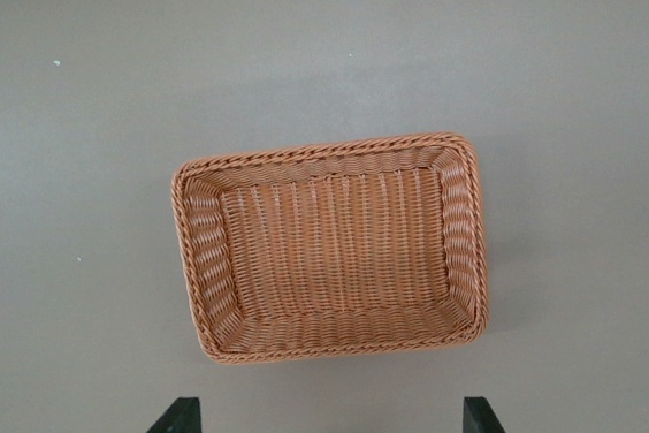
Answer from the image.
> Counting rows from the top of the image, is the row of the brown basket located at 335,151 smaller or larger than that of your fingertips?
smaller
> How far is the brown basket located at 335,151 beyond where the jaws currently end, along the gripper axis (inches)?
13.4 inches
